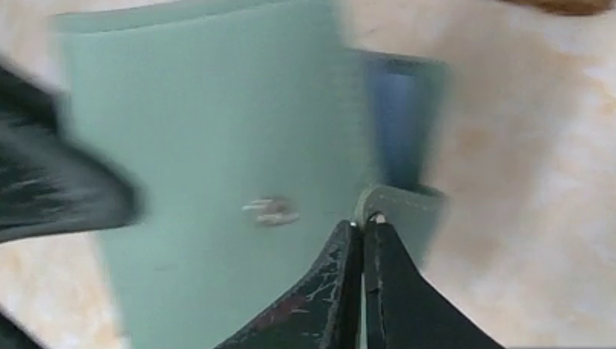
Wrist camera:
Can you measure the spot at pixel column 386, row 3 to the spot at pixel column 375, row 308?
1) 42.8cm
2) 23.7cm

2

Can you measure the spot at pixel column 73, row 153 to the spot at pixel column 369, row 136?
1) 6.6cm
2) 3.4cm
3) 1.7cm
4) 12.7cm

1

Can you measure the spot at pixel column 246, row 304 to the spot at pixel column 383, row 37?
1) 3.7cm
2) 17.6cm
3) 1.7cm
4) 8.1cm

2

Measured from the camera, is the spot at pixel column 246, row 304 farther than the spot at pixel column 383, row 37?
1) No
2) Yes

1

Of the spot at pixel column 66, row 43 and the spot at pixel column 386, row 3, which sits deeper in the scene?
1) the spot at pixel column 66, row 43
2) the spot at pixel column 386, row 3

2

Can you tell how far the spot at pixel column 73, row 153 is from the camera?
1) 15.2cm
2) 30.4cm
3) 60.7cm
4) 7.6cm

1

How much deeper does the spot at pixel column 369, row 136 sit in the image than the spot at pixel column 375, row 308?
1) 5.5cm
2) 3.0cm

1

